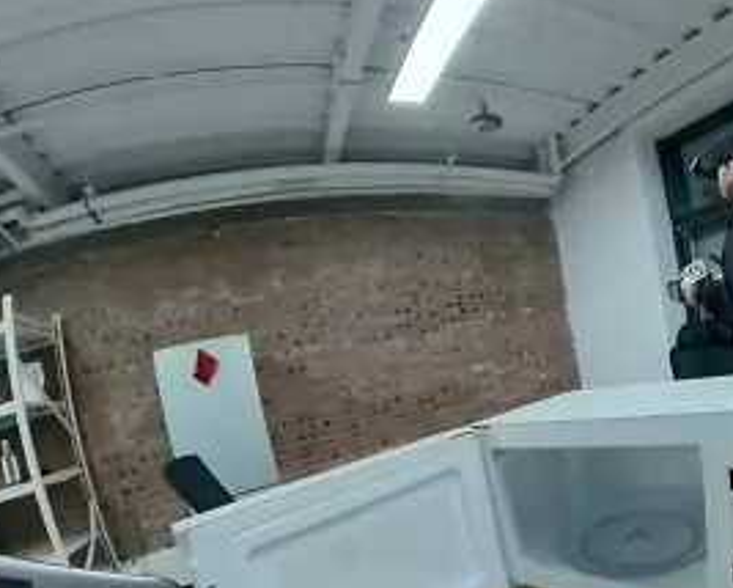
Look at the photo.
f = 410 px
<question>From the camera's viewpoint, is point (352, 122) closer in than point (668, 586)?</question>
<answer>no</answer>
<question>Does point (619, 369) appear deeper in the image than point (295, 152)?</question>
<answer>no</answer>
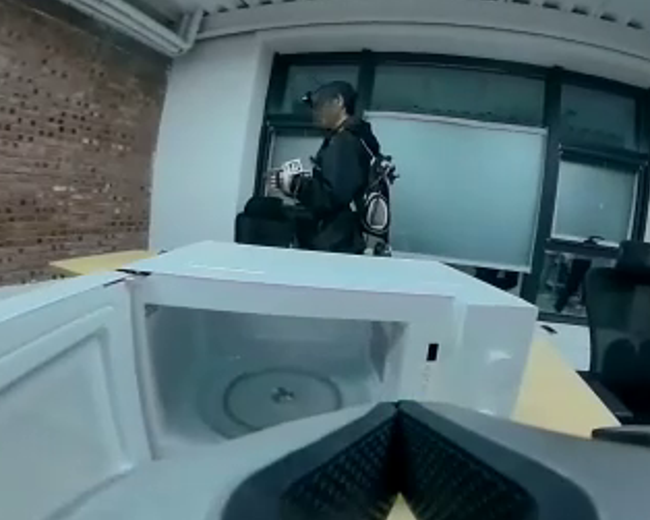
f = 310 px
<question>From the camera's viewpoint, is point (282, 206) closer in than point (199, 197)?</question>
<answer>yes</answer>
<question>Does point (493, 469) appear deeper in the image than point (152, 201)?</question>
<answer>no</answer>
